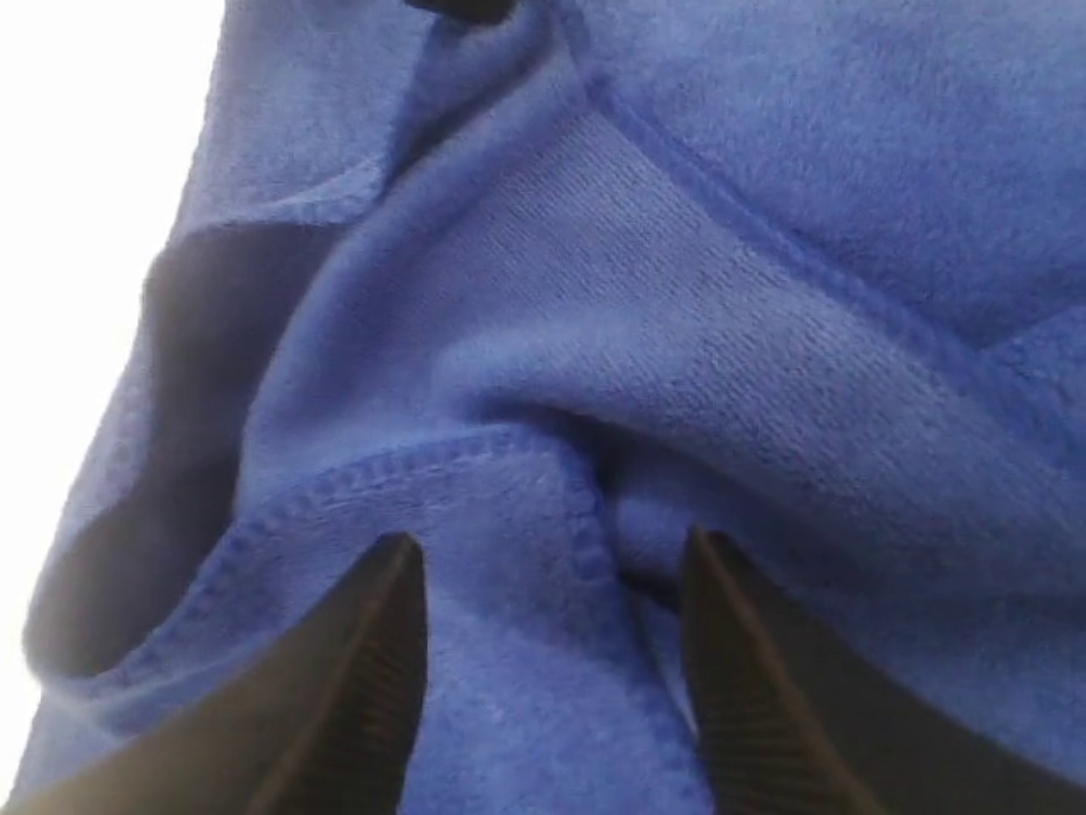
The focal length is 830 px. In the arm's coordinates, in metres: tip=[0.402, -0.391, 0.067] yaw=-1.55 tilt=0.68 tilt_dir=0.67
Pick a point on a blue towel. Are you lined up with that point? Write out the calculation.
Blue towel: pixel (564, 284)
Where the gripper would land, going straight down: (601, 582)
Error right in the image: about -0.006 m
Error up in the image: about 0.051 m
Image right, in the arm's axes = (cos(yaw), sin(yaw)) = (cos(-1.55), sin(-1.55)) = (0.021, -1.000)
Image up, in the arm's axes = (-sin(yaw), cos(yaw)) = (1.000, 0.021)
Move = error right * image right + error up * image up = -0.006 * (0.021, -1.000) + 0.051 * (1.000, 0.021) = (0.051, 0.007) m
New position = tip + move = (0.402, -0.391) + (0.051, 0.007) = (0.453, -0.384) m
Length of the move = sqrt(0.051^2 + 0.007^2) = 0.051 m
Lined up (within 0.02 m)? 0.051 >= 0.02, so no
